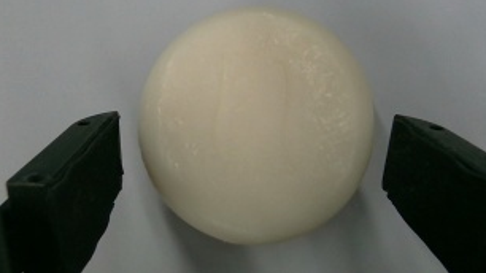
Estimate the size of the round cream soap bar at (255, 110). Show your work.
Real size ≈ 6.3 cm
Endpoints: (255, 8), (255, 243)
Apparent size = 243 − 8 = 235 px
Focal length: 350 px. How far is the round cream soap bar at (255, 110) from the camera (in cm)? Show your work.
Distance = focal length × real size / apparent size = 350 × 6.3 / 235 = 9.4 cm
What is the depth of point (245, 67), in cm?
9.3
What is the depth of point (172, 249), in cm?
12.1
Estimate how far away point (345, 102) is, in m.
0.091
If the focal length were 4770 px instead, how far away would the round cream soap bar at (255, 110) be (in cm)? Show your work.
Distance = focal length × real size / apparent size = 4770 × 6.3 / 235 = 127.9 cm
